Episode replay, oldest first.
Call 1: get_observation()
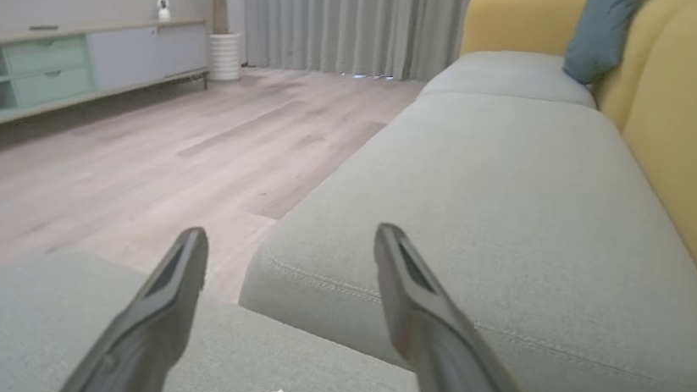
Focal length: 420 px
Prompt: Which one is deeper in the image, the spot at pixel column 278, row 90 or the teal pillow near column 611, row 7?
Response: The spot at pixel column 278, row 90

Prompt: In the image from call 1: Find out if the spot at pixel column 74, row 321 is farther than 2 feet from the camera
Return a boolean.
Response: False

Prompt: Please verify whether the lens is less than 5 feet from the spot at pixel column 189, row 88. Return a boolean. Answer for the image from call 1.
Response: False

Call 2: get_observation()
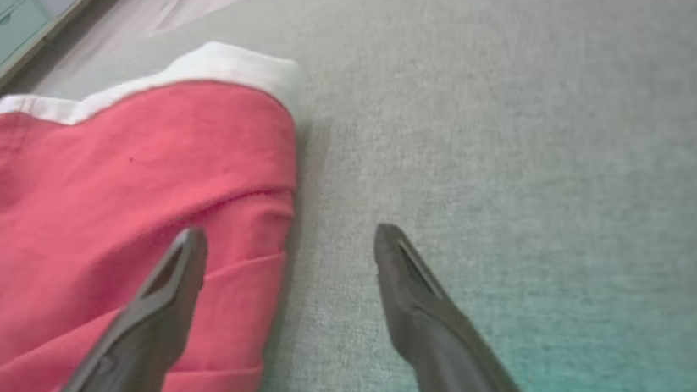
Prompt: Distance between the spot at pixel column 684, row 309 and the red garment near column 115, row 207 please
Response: About 0.5 feet

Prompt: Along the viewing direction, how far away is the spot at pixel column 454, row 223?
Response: About 0.4 feet

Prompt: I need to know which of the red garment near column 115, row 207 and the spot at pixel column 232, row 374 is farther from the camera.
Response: The red garment near column 115, row 207

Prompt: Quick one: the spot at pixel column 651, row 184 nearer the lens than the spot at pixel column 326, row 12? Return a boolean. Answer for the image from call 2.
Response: True

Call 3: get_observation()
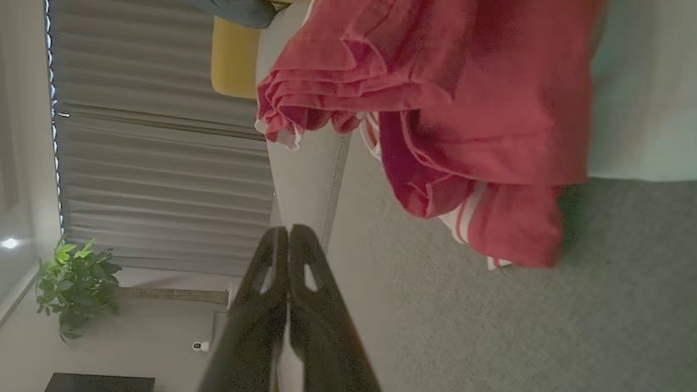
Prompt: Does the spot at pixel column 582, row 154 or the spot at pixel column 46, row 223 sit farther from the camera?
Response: The spot at pixel column 46, row 223

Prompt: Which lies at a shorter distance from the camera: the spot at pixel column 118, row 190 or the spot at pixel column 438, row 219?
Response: The spot at pixel column 438, row 219

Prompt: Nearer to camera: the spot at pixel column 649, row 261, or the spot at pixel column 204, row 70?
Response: The spot at pixel column 649, row 261

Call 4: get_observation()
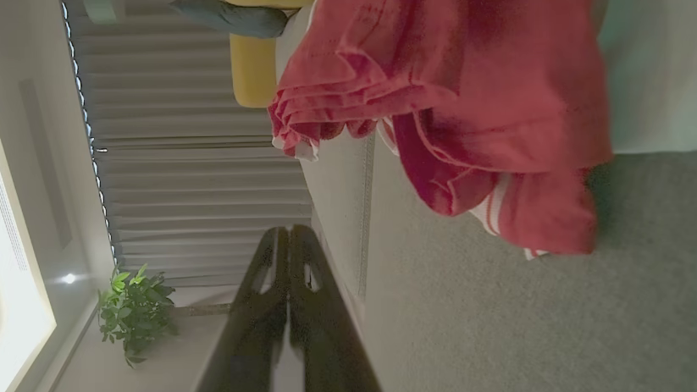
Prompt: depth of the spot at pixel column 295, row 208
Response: About 13.6 feet

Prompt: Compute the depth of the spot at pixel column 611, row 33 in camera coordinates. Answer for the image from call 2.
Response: About 0.5 feet

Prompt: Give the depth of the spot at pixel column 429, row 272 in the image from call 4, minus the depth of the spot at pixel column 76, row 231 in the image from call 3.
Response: -11.5 feet

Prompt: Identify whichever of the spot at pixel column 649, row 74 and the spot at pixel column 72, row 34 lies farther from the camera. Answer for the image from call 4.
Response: The spot at pixel column 72, row 34

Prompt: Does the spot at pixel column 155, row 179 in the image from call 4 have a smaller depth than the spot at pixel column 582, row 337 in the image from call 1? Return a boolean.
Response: False

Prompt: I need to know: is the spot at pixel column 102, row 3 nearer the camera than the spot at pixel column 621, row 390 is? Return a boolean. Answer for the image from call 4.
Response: False

